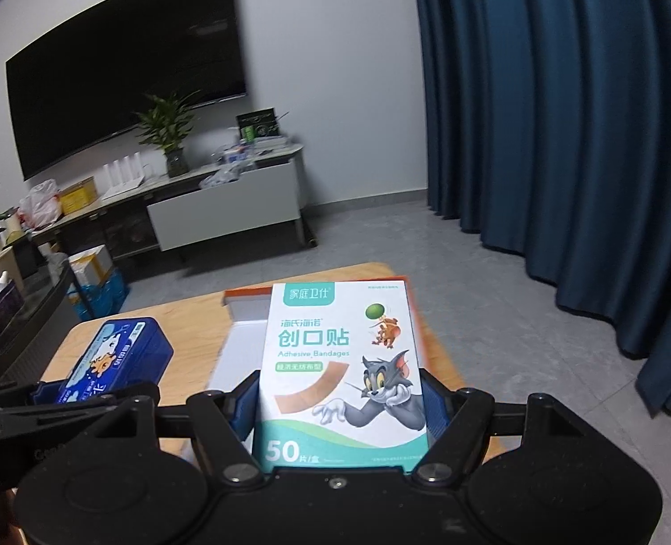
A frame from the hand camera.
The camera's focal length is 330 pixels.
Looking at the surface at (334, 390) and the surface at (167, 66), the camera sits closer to the surface at (334, 390).
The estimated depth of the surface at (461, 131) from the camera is 130.5 cm.
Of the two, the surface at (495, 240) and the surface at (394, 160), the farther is the surface at (394, 160).
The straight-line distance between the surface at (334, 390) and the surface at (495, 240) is 128.3 cm.
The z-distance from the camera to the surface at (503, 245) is 119.5 cm.
